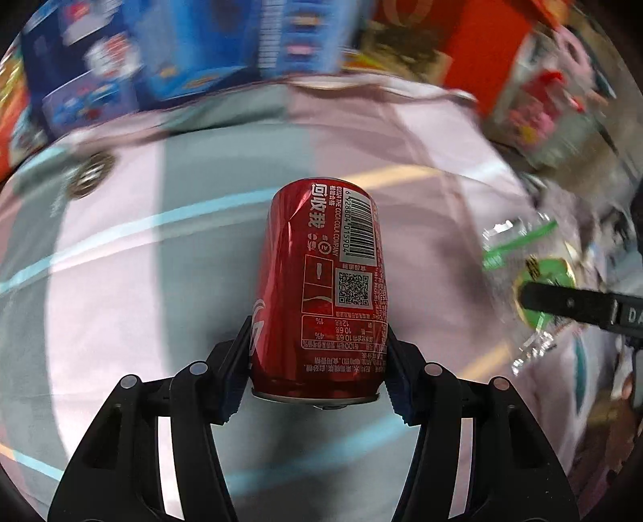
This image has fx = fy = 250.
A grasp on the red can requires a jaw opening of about 2.0 inches.
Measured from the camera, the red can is 3.2 inches away.
